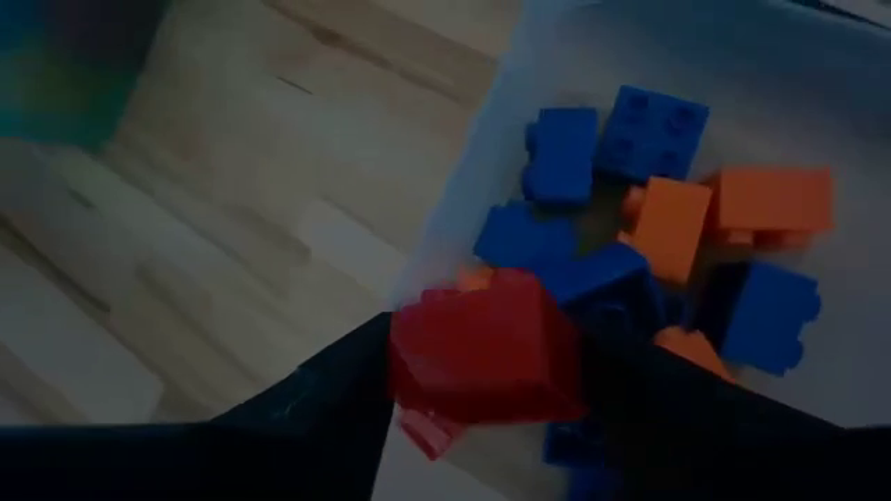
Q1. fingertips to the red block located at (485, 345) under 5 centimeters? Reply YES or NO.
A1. YES

